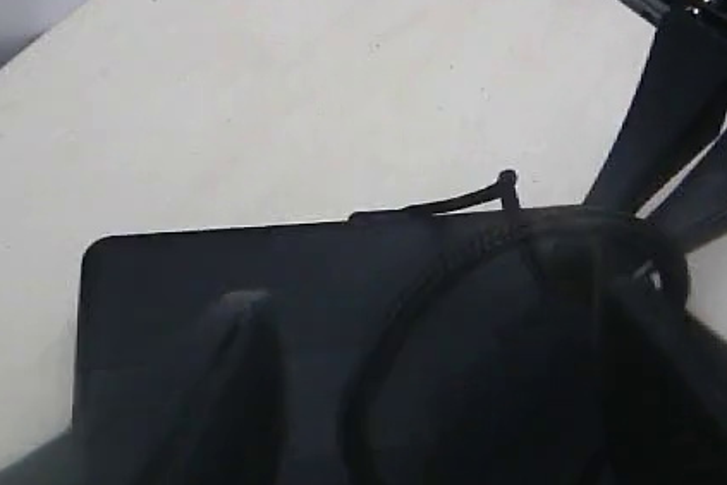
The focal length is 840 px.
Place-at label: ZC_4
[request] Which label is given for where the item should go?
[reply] The item should go to ZC_4.
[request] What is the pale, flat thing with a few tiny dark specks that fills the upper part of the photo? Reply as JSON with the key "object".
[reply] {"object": "surface"}
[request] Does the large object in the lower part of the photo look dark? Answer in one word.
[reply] Yes
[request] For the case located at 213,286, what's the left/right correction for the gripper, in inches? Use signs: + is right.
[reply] -3.8
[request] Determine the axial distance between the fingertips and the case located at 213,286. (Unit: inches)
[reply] 8.9
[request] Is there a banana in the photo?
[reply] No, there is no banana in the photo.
